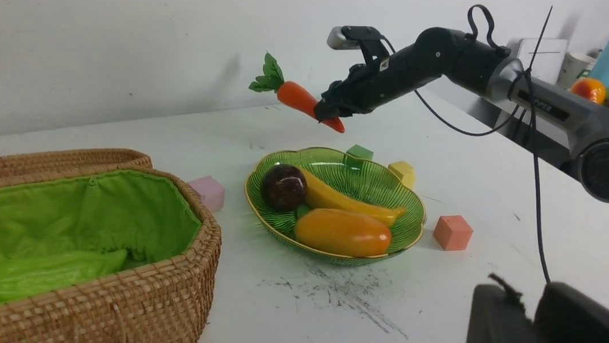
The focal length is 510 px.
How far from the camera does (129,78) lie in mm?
813

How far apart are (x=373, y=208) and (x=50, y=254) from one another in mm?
381

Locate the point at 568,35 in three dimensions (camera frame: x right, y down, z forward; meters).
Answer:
(0.741, -0.382, 1.435)

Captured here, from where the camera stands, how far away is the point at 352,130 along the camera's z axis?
972 mm

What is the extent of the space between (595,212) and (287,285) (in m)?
0.604

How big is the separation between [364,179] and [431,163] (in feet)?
0.677

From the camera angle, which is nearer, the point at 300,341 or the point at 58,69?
the point at 300,341

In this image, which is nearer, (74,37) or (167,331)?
(167,331)

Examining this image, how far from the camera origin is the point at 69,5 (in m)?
0.706

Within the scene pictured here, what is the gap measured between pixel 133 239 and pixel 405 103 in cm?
76.1

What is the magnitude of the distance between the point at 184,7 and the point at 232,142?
0.216m

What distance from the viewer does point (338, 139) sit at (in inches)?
36.68

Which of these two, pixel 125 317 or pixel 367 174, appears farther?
pixel 367 174

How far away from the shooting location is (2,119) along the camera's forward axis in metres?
0.744

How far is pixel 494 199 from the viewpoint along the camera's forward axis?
2.798 feet

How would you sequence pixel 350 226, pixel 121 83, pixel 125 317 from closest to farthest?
pixel 125 317
pixel 350 226
pixel 121 83

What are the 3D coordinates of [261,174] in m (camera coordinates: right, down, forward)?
(-0.059, 0.004, 0.714)

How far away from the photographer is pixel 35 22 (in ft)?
2.279

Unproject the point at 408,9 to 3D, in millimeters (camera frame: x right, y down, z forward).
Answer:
(210, -326, 1042)

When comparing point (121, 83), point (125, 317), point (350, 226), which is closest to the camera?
point (125, 317)

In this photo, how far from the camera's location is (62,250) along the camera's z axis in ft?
1.711

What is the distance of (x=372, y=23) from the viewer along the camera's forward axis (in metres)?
1.016

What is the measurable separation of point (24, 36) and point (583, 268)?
83.0 cm
